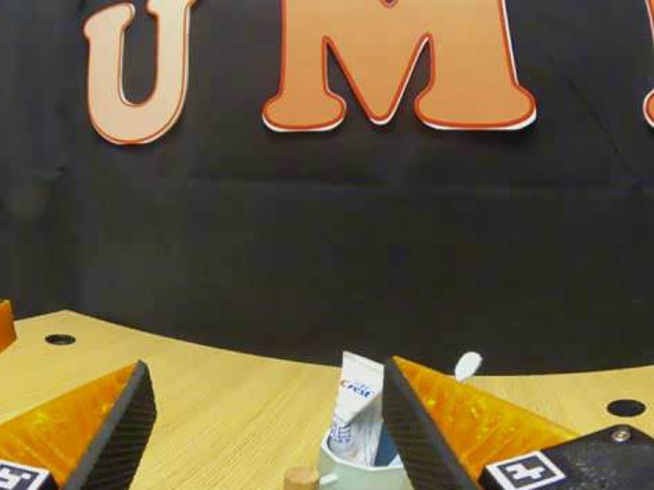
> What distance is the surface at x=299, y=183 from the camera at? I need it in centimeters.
59.9 centimeters
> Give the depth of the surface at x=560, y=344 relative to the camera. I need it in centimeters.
55.2 centimeters
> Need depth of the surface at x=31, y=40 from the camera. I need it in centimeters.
66.8 centimeters
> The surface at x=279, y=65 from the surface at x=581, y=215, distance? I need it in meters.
0.461 meters
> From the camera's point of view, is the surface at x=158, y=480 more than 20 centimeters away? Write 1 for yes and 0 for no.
1
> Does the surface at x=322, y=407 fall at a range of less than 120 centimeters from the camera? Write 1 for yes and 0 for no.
1
